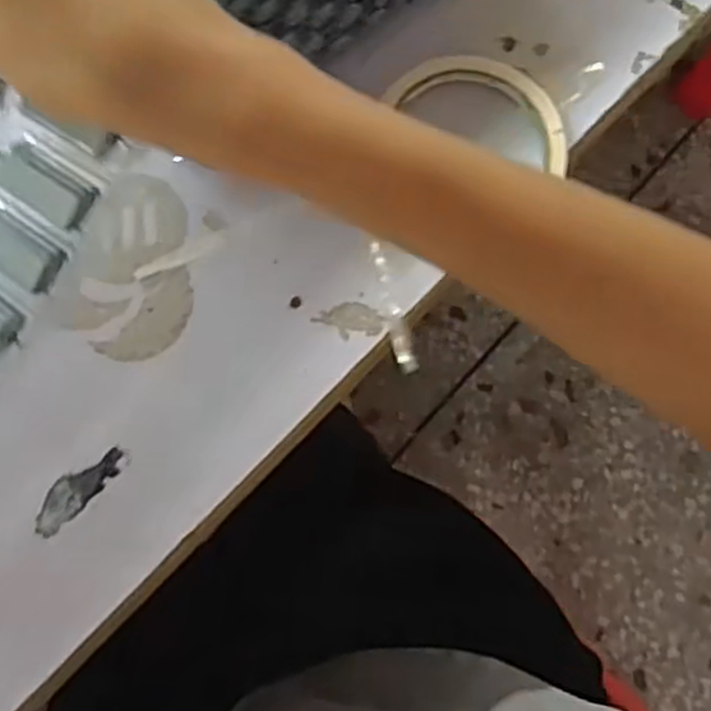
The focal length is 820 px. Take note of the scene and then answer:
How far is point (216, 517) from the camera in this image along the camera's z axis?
379 mm

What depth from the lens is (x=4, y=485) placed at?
38.0 centimetres

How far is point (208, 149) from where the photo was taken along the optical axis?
0.20 metres

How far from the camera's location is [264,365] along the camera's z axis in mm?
382

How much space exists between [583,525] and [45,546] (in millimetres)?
832

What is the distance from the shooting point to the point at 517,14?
398 mm

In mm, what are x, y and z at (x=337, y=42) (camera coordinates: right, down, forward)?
(-9, -159, 389)

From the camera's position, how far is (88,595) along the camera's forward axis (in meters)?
0.37

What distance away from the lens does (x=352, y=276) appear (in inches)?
15.18

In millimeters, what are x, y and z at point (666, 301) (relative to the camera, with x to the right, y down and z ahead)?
(91, -18, 239)

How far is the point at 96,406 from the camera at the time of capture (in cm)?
38.2

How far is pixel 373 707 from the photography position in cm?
49.0

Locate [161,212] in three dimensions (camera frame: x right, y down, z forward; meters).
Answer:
(-0.094, -0.073, 0.396)
